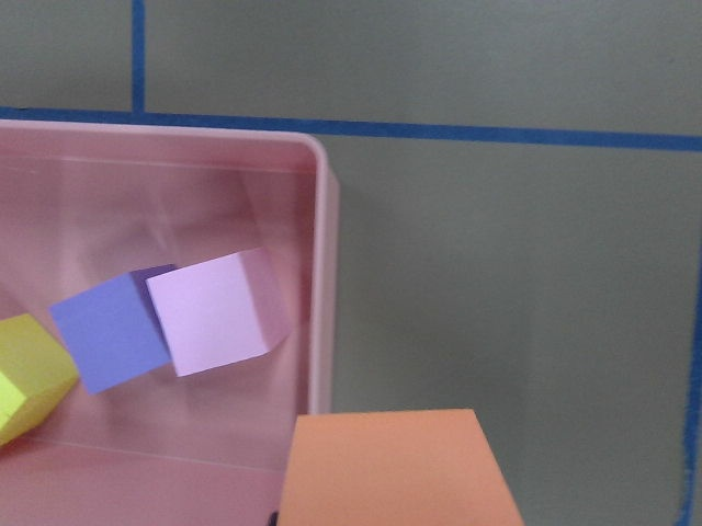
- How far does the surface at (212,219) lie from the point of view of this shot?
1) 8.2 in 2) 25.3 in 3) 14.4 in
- 3
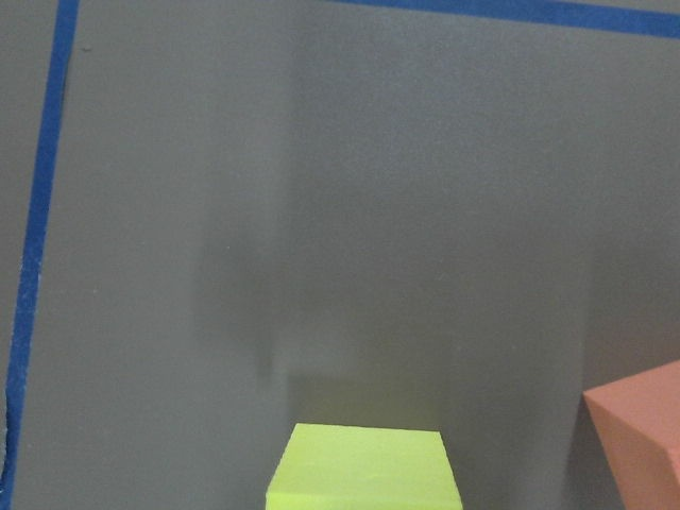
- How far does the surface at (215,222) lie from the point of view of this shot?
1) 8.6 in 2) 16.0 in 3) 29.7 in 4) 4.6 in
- 1
